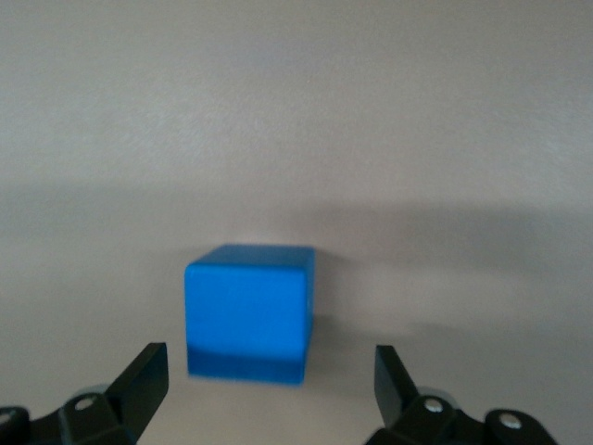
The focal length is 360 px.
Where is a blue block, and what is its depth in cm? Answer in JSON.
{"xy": [247, 311], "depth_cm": 14.0}
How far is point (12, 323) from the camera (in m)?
0.206
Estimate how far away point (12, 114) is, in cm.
18.9
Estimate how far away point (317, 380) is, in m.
0.192
